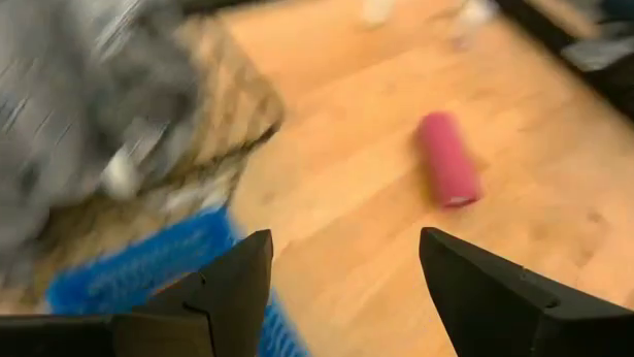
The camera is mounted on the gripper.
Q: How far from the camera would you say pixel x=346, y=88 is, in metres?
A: The camera is 0.404 metres from pixel x=346, y=88.
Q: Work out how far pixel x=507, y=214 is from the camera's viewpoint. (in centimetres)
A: It's about 36.8 centimetres away.
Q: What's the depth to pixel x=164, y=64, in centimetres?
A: It's roughly 21.8 centimetres from the lens.
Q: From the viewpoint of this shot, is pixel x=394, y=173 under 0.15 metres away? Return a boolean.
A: False
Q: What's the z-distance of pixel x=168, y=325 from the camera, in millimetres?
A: Estimated at 45 millimetres.
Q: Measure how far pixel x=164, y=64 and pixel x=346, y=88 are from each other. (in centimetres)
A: They're about 23.3 centimetres apart.
